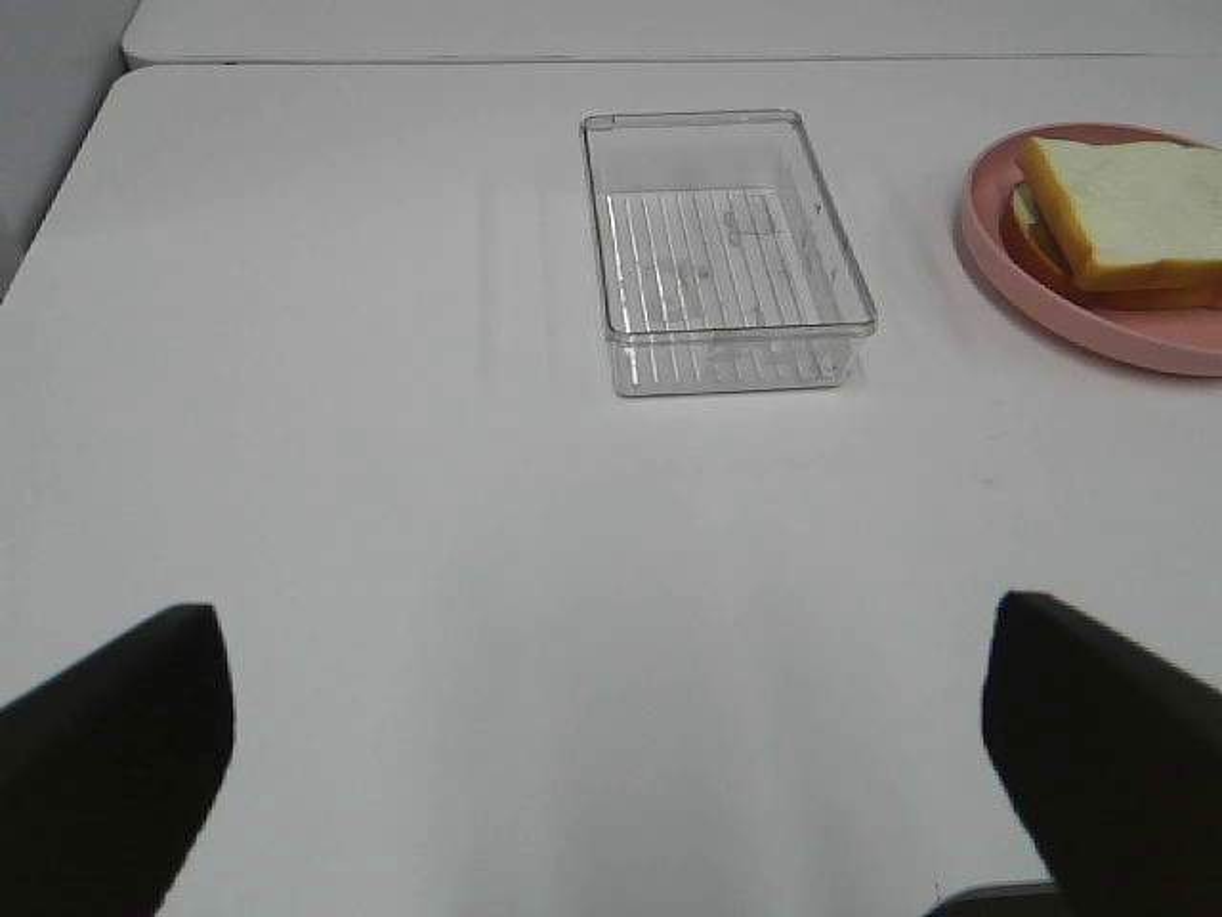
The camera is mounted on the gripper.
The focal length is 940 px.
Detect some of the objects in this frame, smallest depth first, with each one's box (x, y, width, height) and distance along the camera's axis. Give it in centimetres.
- pink plate: [960, 124, 262, 252]; 48.4 cm
- sandwich: [1002, 138, 220, 171]; 51.1 cm

